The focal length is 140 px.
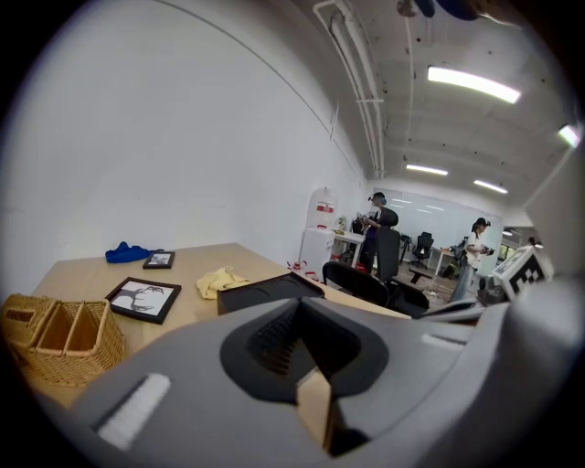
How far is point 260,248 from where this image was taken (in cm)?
107.3

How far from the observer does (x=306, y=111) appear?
1138 millimetres

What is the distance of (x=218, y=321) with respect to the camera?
6.5 cm

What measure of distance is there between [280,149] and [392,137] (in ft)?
13.388

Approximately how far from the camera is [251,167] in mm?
854

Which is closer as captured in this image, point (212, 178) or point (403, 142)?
point (212, 178)

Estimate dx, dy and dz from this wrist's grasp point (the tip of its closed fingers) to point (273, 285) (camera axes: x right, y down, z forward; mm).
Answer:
(-66, 94, 251)

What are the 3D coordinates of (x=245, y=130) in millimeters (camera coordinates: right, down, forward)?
(-317, -654, 732)

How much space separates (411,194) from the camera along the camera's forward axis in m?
3.399

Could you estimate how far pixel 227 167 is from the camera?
2.350 ft

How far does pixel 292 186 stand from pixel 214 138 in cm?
76.6

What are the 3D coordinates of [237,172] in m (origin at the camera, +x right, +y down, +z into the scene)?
(-0.358, -0.373, 0.776)

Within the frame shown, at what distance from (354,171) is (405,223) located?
2.428 metres

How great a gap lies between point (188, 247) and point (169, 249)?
10.2 centimetres

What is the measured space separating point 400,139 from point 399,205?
1987 mm

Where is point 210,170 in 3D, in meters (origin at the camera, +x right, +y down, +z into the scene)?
(-0.459, -0.337, 0.643)

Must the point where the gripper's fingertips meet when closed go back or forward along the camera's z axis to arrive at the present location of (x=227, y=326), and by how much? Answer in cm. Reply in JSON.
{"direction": "back", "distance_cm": 4.9}

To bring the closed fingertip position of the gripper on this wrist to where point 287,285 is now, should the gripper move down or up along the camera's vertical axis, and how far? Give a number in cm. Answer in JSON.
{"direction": "down", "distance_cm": 9.9}

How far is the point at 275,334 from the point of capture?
0.071m

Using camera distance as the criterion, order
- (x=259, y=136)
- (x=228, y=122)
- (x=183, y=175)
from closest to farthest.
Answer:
(x=183, y=175), (x=228, y=122), (x=259, y=136)

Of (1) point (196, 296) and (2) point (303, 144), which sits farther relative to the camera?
(2) point (303, 144)

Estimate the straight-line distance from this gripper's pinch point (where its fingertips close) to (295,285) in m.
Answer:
0.290

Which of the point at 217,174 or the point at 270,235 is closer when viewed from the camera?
the point at 217,174

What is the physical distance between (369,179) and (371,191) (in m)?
0.422

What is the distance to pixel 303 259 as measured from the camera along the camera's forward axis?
5.170ft

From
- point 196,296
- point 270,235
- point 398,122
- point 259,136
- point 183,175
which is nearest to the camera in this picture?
point 196,296

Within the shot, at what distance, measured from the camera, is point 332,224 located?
5.231 feet
